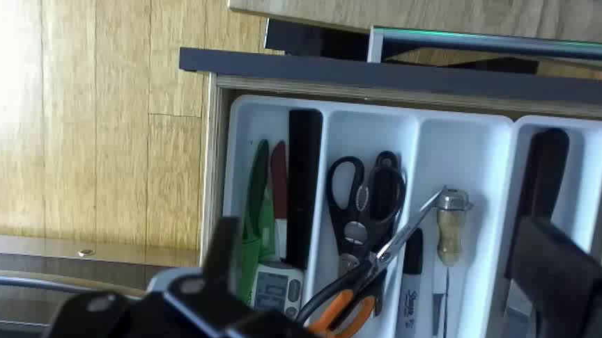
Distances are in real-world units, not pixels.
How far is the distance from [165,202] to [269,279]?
0.850 metres

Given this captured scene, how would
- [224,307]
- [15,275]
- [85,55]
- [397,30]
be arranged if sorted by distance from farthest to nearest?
[85,55], [15,275], [397,30], [224,307]

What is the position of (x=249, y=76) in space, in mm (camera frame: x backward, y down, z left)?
(-451, -81, 45)

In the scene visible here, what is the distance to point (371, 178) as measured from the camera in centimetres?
54.6

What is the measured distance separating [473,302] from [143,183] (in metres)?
0.989

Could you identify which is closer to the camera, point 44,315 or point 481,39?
point 481,39

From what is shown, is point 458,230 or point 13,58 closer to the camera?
point 458,230

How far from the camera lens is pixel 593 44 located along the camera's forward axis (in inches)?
19.18

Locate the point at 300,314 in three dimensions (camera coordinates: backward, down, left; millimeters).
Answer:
(-523, 151, 1)

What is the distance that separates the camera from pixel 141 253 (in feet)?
4.334

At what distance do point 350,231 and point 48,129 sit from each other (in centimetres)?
104.5

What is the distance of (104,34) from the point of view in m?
1.271

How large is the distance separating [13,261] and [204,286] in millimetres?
1284

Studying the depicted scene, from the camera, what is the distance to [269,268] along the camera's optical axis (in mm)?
566

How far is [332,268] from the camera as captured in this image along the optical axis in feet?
1.893

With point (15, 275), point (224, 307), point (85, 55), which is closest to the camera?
point (224, 307)

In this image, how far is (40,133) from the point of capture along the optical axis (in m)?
1.309

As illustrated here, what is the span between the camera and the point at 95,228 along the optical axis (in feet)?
4.438

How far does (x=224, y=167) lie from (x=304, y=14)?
0.174 meters

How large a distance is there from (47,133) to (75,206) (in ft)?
0.678

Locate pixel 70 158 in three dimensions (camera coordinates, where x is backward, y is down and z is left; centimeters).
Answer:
(-131.9, -2.8, 60.7)

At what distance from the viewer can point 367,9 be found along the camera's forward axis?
20.29 inches

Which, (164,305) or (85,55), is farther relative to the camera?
(85,55)
